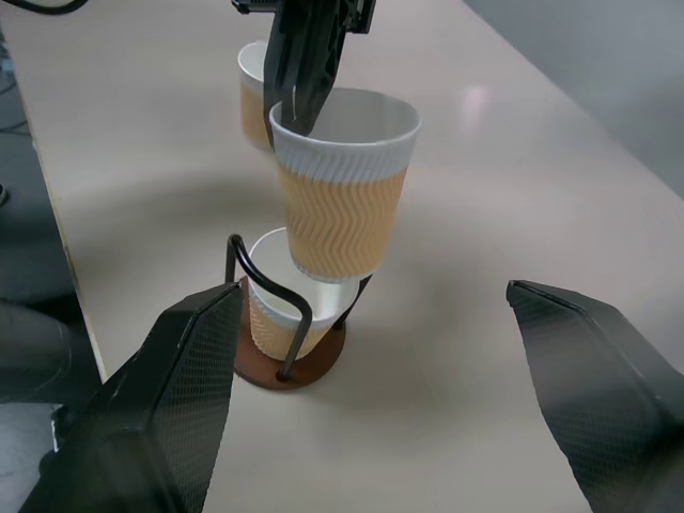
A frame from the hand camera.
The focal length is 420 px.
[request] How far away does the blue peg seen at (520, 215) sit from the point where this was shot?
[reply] not visible
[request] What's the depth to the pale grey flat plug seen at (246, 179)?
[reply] no pale grey flat plug in this image
